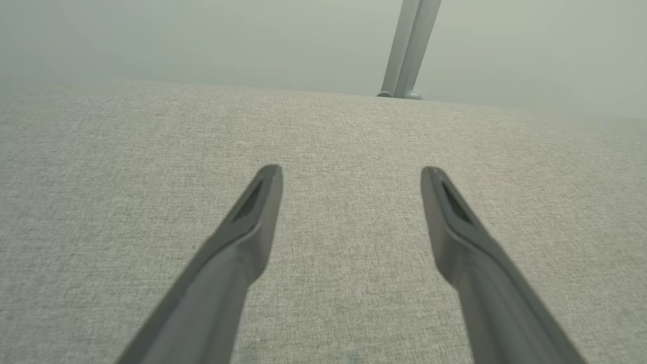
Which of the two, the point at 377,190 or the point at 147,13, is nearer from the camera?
the point at 377,190

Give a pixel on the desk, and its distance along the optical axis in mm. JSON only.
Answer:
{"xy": [337, 126], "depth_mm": 309}

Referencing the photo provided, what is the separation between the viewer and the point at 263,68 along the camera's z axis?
632 millimetres

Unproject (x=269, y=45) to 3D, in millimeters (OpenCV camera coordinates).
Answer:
(-95, -244, 605)

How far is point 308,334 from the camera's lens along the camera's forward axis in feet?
0.541

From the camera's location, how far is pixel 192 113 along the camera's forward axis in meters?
0.296

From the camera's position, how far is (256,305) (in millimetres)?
171

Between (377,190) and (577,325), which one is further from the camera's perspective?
(377,190)

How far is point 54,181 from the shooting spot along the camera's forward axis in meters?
0.213

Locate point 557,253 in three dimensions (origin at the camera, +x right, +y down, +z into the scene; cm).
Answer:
(15.2, 4.6, 22.1)

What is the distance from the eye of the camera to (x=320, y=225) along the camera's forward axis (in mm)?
213

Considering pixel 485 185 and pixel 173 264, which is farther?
pixel 485 185

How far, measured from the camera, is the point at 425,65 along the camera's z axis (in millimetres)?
675

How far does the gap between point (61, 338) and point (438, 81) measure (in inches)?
27.95

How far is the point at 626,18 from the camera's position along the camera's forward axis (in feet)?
2.128

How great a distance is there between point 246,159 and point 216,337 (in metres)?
0.194

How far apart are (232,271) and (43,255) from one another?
15.9 centimetres

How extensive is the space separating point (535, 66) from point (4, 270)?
853mm
